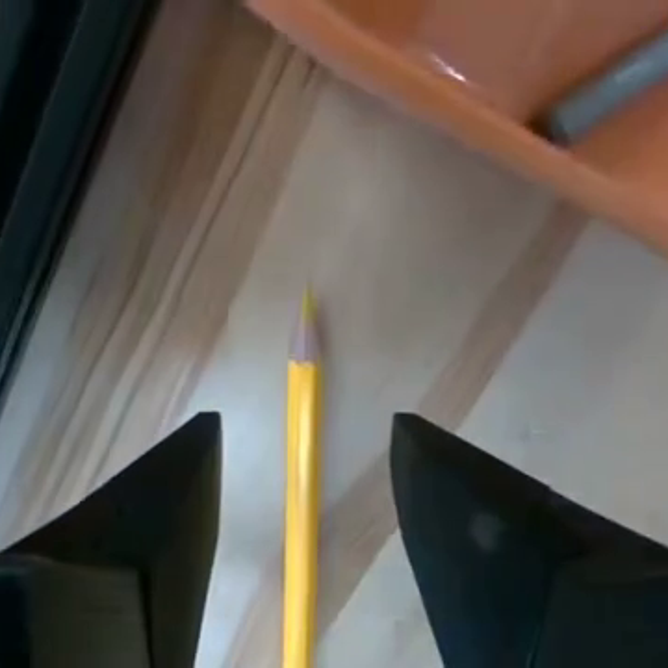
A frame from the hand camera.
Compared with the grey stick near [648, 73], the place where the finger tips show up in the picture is lower.
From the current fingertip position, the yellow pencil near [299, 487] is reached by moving 0.1 in to the left, 0.9 in down and 0.8 in forward.
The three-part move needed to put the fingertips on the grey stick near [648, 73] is 2.5 in to the right, 2.5 in up and 1.0 in forward.
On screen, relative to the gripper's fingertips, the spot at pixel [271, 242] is higher.
